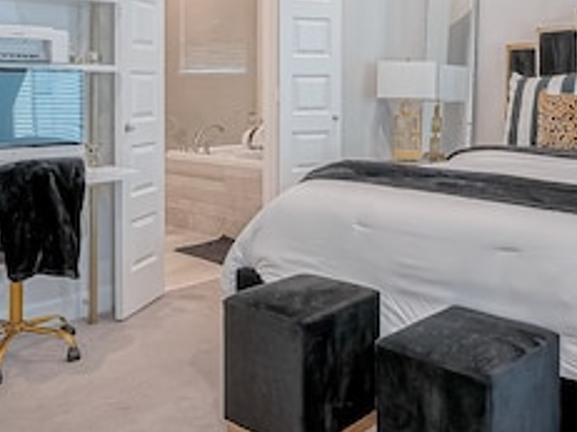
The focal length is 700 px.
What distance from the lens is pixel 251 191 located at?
534 centimetres

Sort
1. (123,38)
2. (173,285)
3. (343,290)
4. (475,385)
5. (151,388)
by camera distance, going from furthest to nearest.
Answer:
(173,285)
(123,38)
(151,388)
(343,290)
(475,385)

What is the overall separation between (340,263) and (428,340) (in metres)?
0.70

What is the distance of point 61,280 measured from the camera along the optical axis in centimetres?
392

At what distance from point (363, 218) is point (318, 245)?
0.24 metres

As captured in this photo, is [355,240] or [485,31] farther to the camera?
[485,31]

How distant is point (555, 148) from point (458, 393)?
2.17 metres

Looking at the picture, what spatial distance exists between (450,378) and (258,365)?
2.50ft

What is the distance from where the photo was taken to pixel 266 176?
190 inches

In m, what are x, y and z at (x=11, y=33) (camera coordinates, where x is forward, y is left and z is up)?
(3.30, 1.21, 0.83)

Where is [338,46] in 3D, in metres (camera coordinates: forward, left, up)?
(4.74, -0.35, 1.17)

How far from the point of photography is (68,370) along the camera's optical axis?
3260 mm

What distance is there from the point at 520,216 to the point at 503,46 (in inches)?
114

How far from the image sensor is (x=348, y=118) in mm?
5146

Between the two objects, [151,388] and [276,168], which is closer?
[151,388]

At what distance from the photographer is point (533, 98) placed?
3972mm

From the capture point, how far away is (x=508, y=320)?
82.2 inches

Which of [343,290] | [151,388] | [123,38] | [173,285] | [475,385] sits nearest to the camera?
[475,385]

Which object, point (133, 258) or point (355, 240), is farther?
point (133, 258)

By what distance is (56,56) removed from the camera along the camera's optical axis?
3499mm

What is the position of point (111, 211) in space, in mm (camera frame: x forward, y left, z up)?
(3958, 892, 57)

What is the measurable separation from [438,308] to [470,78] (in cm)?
293

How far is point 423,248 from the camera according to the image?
2348 mm
